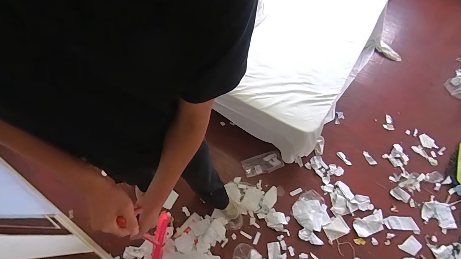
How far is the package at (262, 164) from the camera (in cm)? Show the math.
Edges: (243, 170), (281, 158)
Physical size ≈ 27.5 cm
Size in the image = √((281 - 243)² + (170 - 158)²) = 40 px
Focal length ≈ 230 px
Distance from the camera = focal length × physical size / size in the image = 230 × 27.5 / 40 = 158.1 cm
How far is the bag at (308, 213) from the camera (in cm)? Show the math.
Edges: (300, 194), (327, 224)
Physical size ≈ 25.3 cm
Size in the image = √((327 - 300)² + (224 - 194)²) = 40 px
Distance from the camera = focal length × physical size / size in the image = 230 × 25.3 / 40 = 145.5 cm
